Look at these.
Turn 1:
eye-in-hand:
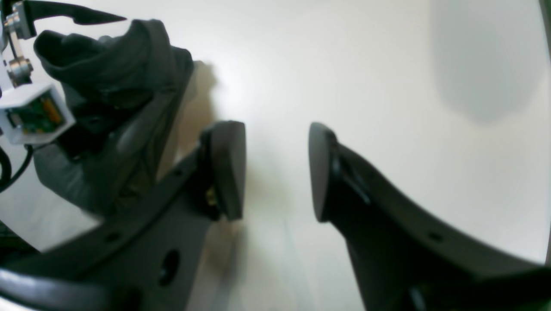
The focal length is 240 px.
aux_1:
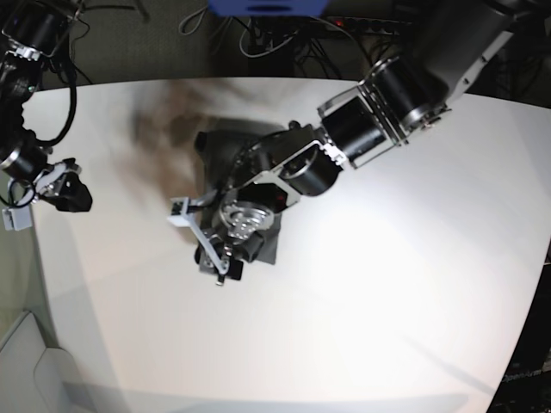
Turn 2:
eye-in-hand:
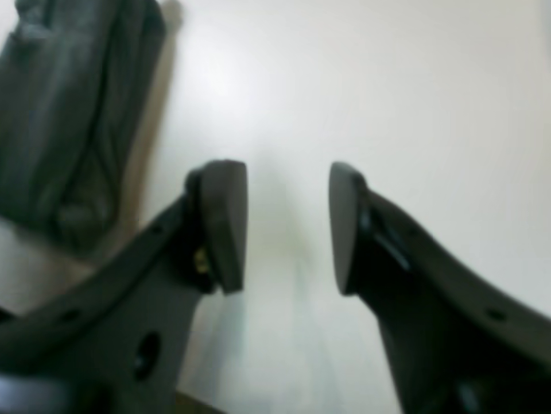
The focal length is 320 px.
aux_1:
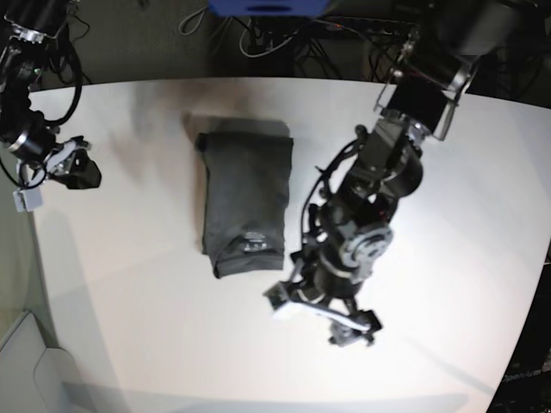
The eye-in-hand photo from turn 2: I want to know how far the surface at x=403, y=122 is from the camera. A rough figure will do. The surface at x=403, y=122 appears at a camera distance of 7 in.
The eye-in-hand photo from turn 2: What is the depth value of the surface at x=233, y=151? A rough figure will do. The estimated depth of the surface at x=233, y=151 from the camera is 9 in.
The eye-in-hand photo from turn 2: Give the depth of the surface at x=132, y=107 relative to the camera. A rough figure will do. The range from the camera to the surface at x=132, y=107 is 11 in.
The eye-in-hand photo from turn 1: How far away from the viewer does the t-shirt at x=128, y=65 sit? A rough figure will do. The z-distance from the camera to the t-shirt at x=128, y=65 is 9 in.
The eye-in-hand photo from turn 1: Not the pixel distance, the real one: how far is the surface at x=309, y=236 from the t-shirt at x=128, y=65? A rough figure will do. From the surface at x=309, y=236 to the t-shirt at x=128, y=65 it is 10 in.
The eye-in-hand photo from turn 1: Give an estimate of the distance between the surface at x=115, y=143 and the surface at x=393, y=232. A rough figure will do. distance from the surface at x=115, y=143 to the surface at x=393, y=232 is roughly 11 in
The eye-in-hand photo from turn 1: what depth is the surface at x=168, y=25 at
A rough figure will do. The distance between the lens and the surface at x=168, y=25 is 12 in.
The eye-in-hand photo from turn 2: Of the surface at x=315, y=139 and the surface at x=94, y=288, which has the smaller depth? In the depth comparison of the surface at x=315, y=139 and the surface at x=94, y=288, the closer one is the surface at x=94, y=288.
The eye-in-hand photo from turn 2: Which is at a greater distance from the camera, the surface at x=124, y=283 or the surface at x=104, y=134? Comparing the surface at x=124, y=283 with the surface at x=104, y=134, the object at greater depth is the surface at x=104, y=134.
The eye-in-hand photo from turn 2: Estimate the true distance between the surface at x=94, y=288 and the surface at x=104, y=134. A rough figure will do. Taking depth into account, the surface at x=94, y=288 and the surface at x=104, y=134 are 9 in apart.
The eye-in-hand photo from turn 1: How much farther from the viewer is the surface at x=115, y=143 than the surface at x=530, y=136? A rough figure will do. The offset in depth of the surface at x=115, y=143 relative to the surface at x=530, y=136 is 3 in.
